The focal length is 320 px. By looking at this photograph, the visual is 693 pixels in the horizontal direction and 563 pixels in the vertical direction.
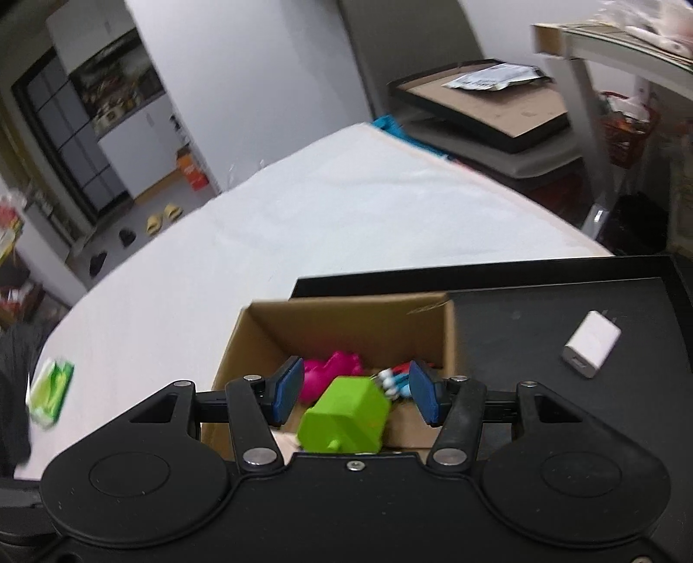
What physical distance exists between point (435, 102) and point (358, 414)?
21.73 inches

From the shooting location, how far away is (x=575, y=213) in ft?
1.907

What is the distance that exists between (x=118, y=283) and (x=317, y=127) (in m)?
1.212

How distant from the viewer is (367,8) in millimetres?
544

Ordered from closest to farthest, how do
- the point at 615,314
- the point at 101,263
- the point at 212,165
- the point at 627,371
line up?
1. the point at 627,371
2. the point at 615,314
3. the point at 212,165
4. the point at 101,263

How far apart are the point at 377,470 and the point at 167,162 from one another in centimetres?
265.2

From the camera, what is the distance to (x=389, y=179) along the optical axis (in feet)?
1.481

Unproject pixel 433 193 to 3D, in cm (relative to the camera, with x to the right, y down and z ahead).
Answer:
(10.0, -12.0, 39.9)

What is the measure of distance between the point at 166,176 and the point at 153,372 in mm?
2347

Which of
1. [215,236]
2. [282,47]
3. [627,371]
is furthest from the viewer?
[282,47]

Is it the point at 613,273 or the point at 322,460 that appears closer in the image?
the point at 322,460

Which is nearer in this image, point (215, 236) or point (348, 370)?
point (348, 370)

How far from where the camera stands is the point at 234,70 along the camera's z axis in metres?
1.084

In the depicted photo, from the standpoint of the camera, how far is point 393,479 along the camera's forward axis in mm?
51

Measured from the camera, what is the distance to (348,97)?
1391mm

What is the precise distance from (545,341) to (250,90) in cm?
144.8

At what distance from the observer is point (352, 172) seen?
49.6 cm

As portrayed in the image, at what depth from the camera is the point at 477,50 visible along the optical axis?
2.228 ft

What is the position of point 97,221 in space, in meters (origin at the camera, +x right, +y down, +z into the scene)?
(-2.486, -0.616, 2.313)

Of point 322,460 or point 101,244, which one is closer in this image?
point 322,460

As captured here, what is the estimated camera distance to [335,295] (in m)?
0.314

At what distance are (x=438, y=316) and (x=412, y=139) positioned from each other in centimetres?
52.4

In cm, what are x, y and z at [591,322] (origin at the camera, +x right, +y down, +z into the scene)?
(18.8, 2.9, 20.6)
